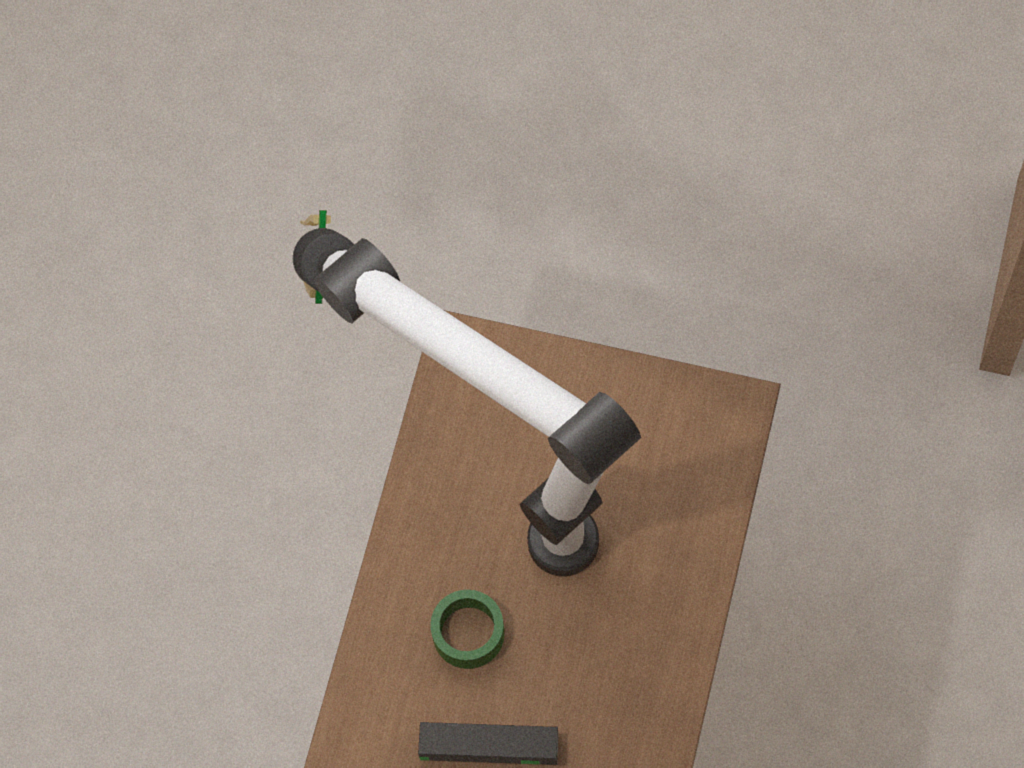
### Distance of the box at (488, 743) from the lens?
A: 3.58 meters B: 1.72 meters
A: 3.58 meters

### is the camera less than 10 meters away from the surface at (394, 256)
A: Yes B: No
A: Yes

### Give the depth of the surface at (522, 314) relative to the camera.
A: 3.11 meters B: 4.64 meters
B: 4.64 meters

### In this picture, how far from the camera is the surface at (1017, 613)?
A: 3.14 meters B: 4.41 meters
B: 4.41 meters

### I'm trying to figure out if the surface at (481, 593) or the surface at (371, 198) is closer to the camera. Which?
A: the surface at (371, 198) B: the surface at (481, 593)
B: the surface at (481, 593)

